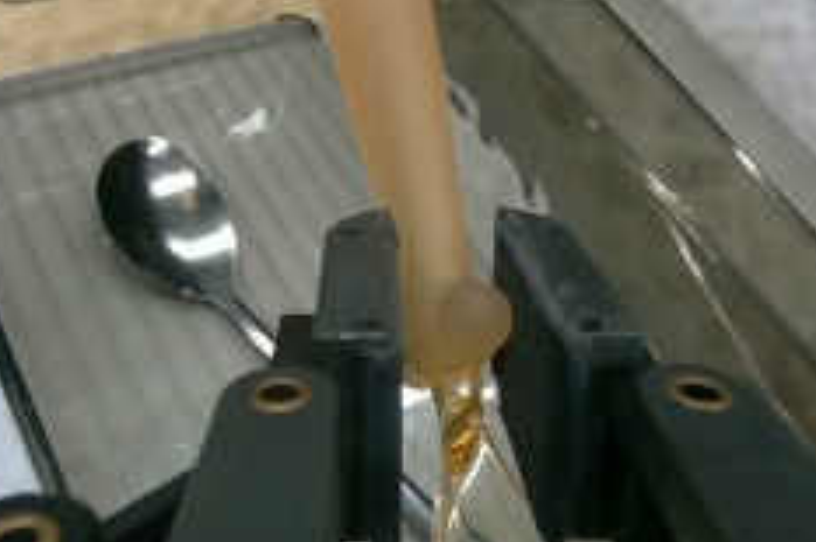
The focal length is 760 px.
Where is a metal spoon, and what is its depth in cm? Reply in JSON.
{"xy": [162, 208], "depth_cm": 21.0}
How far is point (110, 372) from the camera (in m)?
0.20
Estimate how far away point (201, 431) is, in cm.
20.1
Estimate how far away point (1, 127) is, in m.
0.24
